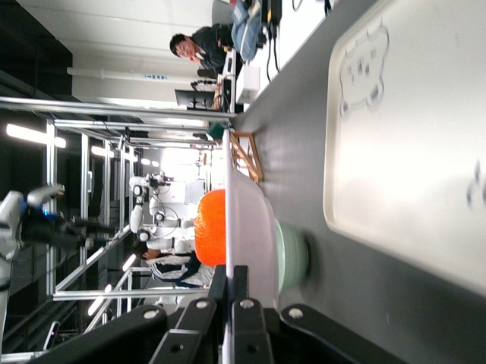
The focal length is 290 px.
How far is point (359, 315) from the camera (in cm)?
36.3
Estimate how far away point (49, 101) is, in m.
1.303
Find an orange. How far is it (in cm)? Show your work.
Position in the image: (209, 229)
Edges: (209, 192), (209, 265)
Size in pixels = 265 - 192 = 73 px
Actual size ≈ 5.7 cm
Distance from the camera = focal length * actual size / size in pixels = 290 * 5.7 / 73 = 22.6 cm
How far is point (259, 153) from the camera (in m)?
1.018
